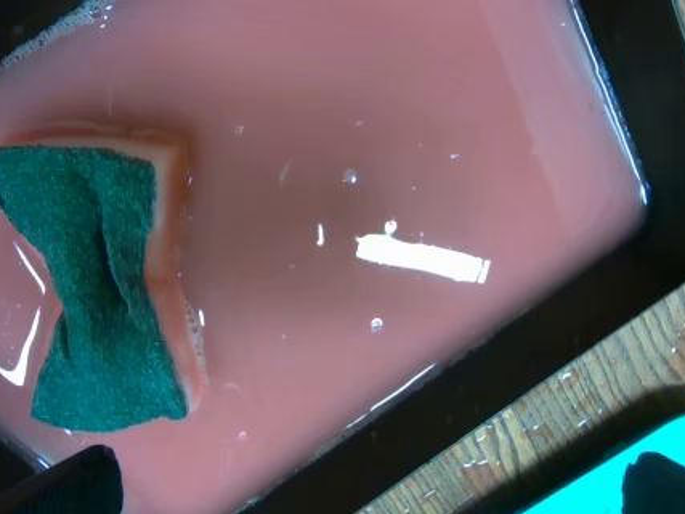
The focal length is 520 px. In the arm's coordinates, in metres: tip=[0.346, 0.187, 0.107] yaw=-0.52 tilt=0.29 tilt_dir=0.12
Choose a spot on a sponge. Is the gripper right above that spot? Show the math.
Sponge: pixel (85, 198)
Going straight down, the gripper lands at: (303, 300)
Gap right in the picture: about -0.064 m
Gap up in the picture: about 0.041 m
Picture right, in the arm's axes = (cos(yaw), sin(yaw)) = (cos(-0.52), sin(-0.52)) = (0.868, -0.497)
Picture up, in the arm's axes = (-sin(yaw), cos(yaw)) = (0.497, 0.868)
Move = gap right * picture right + gap up * picture up = -0.064 * (0.868, -0.497) + 0.041 * (0.497, 0.868) = (-0.035, 0.067) m
Target = tip + move = (0.346, 0.187) + (-0.035, 0.067) = (0.311, 0.254) m
Distance to move = sqrt((-0.035)^2 + 0.067^2) = 0.076 m
Lined up (within 0.02 m)? 0.076 >= 0.02, so no
